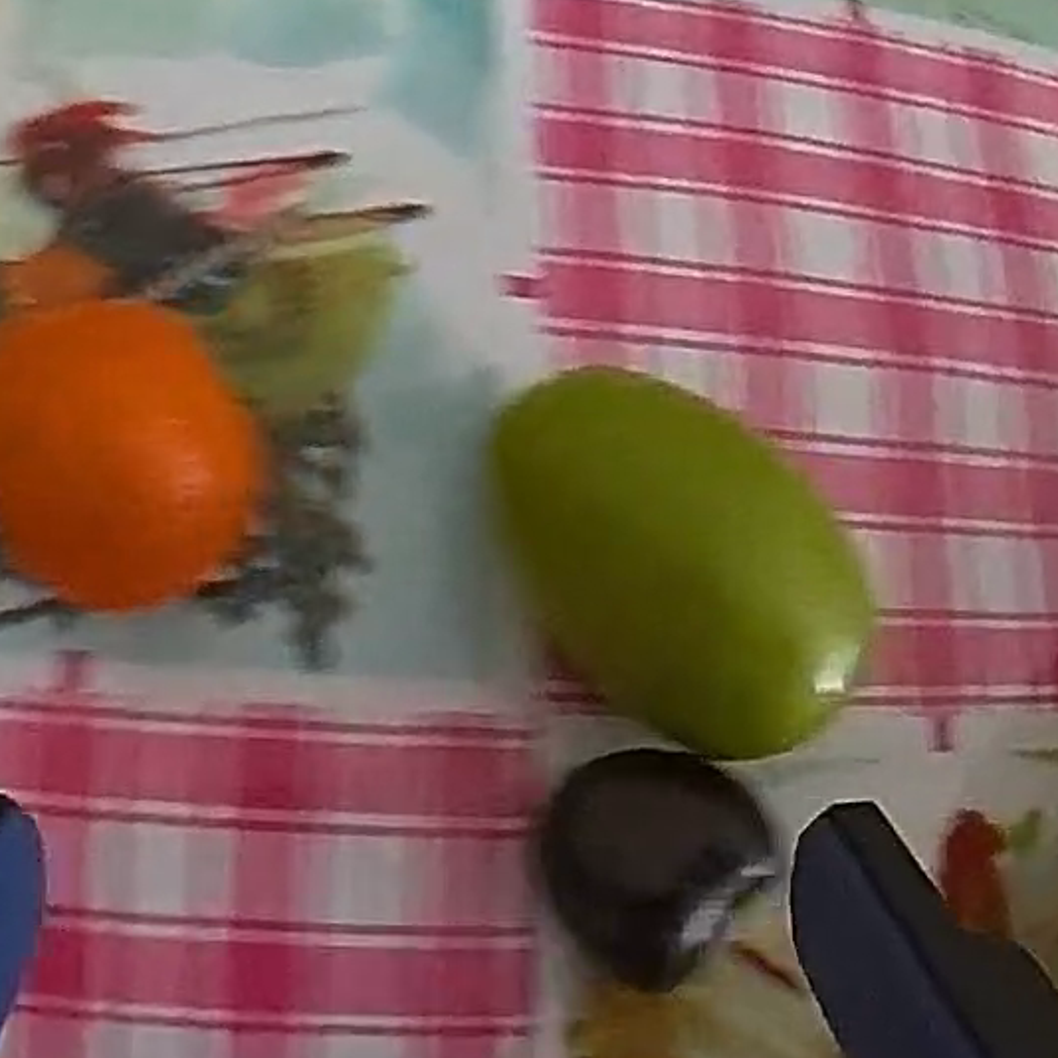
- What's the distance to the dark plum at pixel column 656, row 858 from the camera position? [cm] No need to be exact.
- About 14 centimeters
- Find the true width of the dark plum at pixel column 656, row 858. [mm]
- About 28 millimeters
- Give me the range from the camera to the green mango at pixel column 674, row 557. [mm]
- About 139 millimeters
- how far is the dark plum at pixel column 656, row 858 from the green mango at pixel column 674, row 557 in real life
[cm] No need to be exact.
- About 4 centimeters
